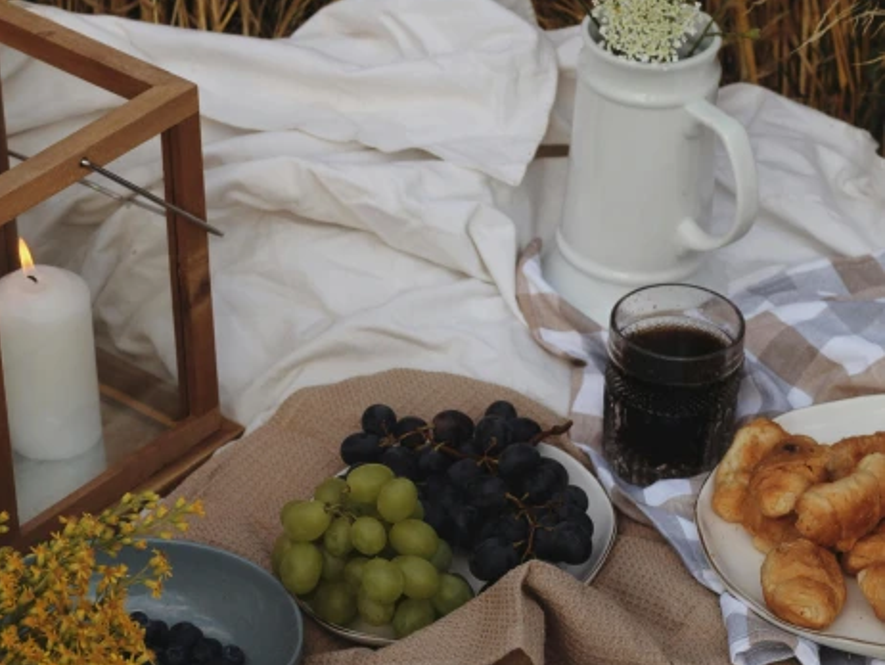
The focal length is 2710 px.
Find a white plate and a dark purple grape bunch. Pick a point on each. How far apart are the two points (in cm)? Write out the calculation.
White plate: pixel (460, 556), depth ≈ 146.1 cm
Dark purple grape bunch: pixel (481, 483), depth ≈ 142.9 cm
Offset across the image ≈ 4.0 cm
Depth offset = 146.1 - 142.9 = 3.2 cm
Distance = √(offset across the image² + depth offset²) = √(4.0² + 3.2²) = 5.1 cm
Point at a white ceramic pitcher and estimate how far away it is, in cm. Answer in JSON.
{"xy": [644, 175], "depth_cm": 157.3}
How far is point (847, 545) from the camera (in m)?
1.415
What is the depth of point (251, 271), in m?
1.674
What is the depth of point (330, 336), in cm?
161.3
